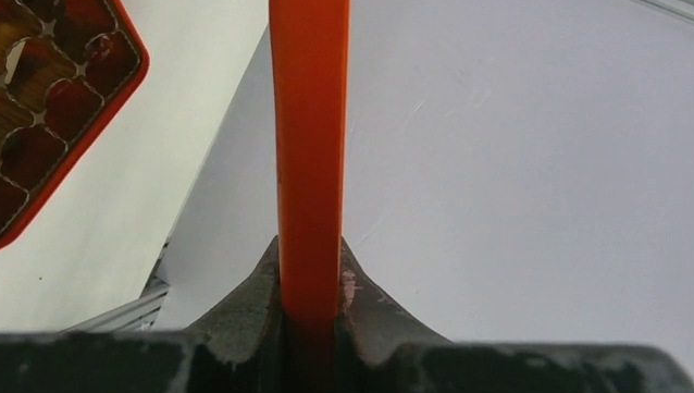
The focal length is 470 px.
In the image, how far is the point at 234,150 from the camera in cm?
76.0

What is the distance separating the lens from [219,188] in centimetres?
76.7

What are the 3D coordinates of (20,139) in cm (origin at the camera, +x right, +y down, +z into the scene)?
(-22.4, -3.9, 30.4)

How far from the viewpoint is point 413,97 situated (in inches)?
28.31

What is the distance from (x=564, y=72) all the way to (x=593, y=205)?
19.4 centimetres

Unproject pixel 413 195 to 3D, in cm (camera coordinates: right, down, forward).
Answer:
(10.0, -0.2, 72.7)

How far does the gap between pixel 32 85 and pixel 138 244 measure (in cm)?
35.8

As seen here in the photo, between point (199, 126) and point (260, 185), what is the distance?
171mm

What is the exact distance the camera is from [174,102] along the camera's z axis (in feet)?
1.730

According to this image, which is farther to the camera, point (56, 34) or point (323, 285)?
point (56, 34)

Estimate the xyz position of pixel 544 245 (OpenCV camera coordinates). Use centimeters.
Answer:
(28.5, 7.0, 70.4)

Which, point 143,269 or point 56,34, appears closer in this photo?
point 56,34

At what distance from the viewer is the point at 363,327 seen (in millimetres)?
78

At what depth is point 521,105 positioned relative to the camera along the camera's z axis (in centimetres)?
69.9

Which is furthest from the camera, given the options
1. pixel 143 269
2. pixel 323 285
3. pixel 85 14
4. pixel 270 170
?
pixel 270 170

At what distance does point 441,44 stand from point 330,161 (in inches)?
27.00

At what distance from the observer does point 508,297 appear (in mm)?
714

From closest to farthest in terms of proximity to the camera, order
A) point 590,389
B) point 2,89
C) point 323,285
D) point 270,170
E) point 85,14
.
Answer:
point 590,389 < point 323,285 < point 2,89 < point 85,14 < point 270,170

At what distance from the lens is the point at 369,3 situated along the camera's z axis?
0.720m

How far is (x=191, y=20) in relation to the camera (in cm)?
48.0

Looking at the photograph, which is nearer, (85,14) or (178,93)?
(85,14)

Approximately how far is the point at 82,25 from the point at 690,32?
75.1 centimetres

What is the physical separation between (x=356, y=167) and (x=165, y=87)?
327mm
